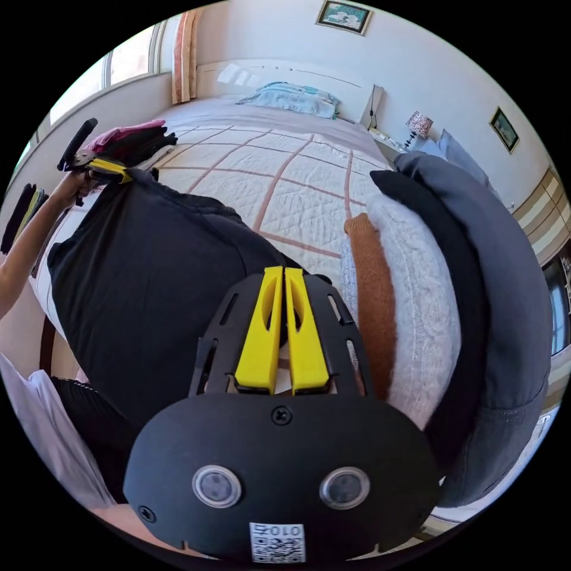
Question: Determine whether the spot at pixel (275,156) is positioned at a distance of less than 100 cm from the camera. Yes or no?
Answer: Yes

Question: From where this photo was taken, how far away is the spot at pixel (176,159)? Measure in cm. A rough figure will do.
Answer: Its depth is about 41 cm.

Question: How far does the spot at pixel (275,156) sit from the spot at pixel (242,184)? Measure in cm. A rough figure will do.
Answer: I get 23 cm.

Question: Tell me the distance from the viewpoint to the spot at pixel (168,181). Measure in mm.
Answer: It's about 355 mm away.

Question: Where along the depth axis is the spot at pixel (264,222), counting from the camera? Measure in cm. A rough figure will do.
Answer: About 33 cm.

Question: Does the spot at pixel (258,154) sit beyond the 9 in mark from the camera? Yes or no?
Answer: Yes

